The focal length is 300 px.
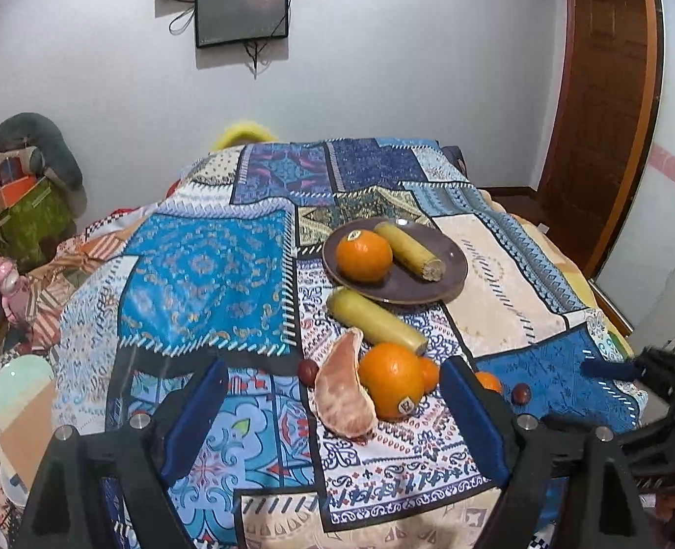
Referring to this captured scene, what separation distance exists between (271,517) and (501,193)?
2.348 m

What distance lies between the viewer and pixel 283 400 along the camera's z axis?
0.779 ft

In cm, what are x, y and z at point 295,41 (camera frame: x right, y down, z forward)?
(-18.4, -103.4, 103.7)

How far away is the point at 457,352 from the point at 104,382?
38.0cm

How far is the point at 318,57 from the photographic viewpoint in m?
1.118

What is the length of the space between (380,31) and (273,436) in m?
1.575

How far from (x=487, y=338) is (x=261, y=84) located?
1.339 m

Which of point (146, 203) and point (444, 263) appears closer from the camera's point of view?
point (444, 263)

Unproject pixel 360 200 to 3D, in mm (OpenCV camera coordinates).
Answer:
(43, -136, 547)

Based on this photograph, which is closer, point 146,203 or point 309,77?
point 309,77

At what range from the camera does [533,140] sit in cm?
173.2

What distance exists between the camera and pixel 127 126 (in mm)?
1016

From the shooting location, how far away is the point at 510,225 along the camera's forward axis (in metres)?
0.492

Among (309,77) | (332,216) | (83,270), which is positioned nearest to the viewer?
(332,216)

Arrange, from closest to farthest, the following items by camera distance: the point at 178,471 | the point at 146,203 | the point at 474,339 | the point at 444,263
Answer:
the point at 178,471 < the point at 474,339 < the point at 444,263 < the point at 146,203

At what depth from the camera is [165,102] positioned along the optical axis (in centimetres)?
102.7

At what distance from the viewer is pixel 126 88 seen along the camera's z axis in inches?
35.62

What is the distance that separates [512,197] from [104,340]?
2.448 meters

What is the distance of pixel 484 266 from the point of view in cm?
40.4

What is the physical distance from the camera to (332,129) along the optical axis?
1372mm

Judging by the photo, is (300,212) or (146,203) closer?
(300,212)

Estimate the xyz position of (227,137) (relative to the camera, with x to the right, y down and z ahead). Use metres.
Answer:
(-0.504, -0.628, 1.218)

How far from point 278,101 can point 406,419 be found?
1.380 metres
